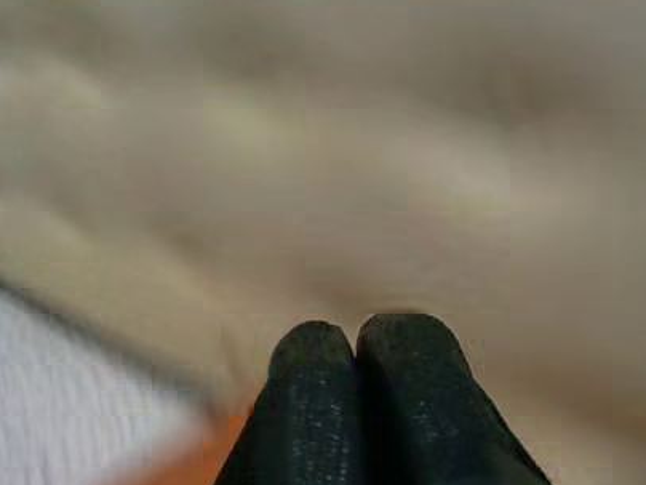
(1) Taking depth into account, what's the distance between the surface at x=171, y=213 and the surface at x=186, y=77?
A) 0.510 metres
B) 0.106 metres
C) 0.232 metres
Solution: B)
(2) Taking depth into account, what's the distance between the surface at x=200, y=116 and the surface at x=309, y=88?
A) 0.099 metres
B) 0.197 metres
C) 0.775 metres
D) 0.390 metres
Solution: A)
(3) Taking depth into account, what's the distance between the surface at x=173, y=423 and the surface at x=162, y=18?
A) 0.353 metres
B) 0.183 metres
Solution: A)
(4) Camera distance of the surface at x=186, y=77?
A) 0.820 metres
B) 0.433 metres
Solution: B)
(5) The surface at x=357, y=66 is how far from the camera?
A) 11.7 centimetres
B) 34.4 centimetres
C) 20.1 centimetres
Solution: B)
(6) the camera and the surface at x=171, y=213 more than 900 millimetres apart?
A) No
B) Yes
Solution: A)
